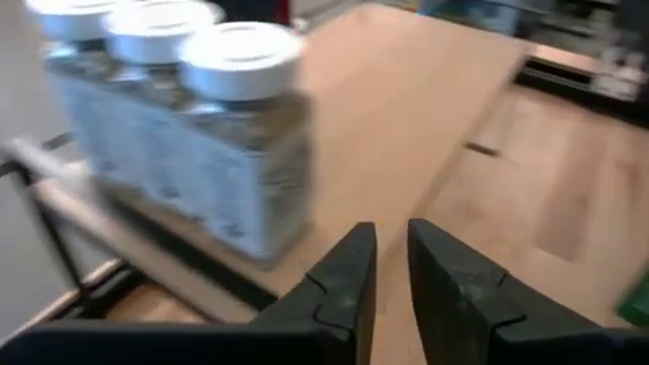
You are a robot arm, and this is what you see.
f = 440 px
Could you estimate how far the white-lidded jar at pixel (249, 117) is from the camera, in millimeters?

168 millimeters.

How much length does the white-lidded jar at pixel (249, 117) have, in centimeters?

10.7 centimeters.

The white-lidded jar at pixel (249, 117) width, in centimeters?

4.8 centimeters.

